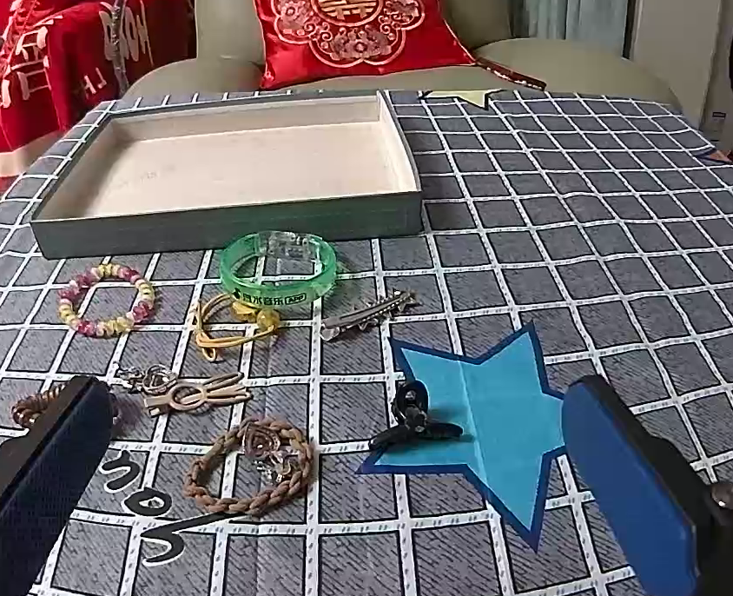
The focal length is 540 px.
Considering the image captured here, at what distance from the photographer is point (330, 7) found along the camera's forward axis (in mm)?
944

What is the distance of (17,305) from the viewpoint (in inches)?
12.68

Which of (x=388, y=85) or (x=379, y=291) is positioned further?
(x=388, y=85)

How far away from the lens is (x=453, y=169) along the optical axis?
456mm

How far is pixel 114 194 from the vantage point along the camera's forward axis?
1.398 ft

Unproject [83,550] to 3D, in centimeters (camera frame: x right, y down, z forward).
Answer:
(-12.4, 11.9, 19.9)

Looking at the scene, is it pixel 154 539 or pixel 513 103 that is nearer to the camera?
pixel 154 539

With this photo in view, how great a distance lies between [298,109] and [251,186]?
0.133m

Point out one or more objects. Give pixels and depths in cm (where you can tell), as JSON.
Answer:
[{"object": "keyring charm", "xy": [185, 390]}, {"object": "yellow cord", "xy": [233, 319]}, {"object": "braided bracelet", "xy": [253, 464]}, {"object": "pastel bead bracelet", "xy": [107, 301]}, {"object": "green bangle", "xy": [279, 268]}, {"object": "silver clip", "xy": [367, 314], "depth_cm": 31.7}]

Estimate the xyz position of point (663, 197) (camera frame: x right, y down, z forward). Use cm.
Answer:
(26.8, -8.1, 42.1)

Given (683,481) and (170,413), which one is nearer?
(683,481)

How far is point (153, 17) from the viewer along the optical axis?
1218 mm

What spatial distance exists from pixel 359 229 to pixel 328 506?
0.667ft

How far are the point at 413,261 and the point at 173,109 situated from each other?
318 mm

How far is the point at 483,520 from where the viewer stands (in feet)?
0.720

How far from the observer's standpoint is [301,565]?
0.204 m

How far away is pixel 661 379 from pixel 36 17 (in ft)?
4.264

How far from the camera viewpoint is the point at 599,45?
3.391 feet
